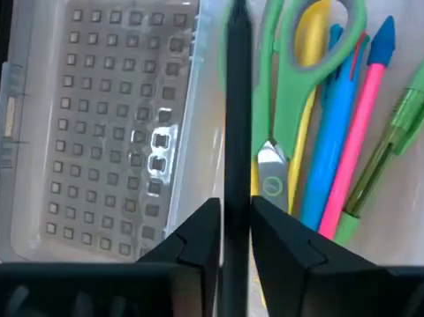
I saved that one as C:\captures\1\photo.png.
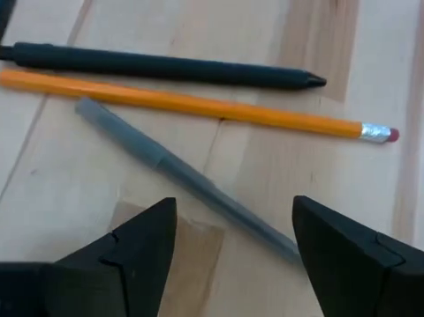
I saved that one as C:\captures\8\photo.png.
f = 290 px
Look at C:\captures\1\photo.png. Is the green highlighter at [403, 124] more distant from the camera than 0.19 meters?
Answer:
No
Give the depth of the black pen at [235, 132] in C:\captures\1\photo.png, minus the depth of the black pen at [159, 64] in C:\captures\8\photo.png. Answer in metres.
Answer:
-0.023
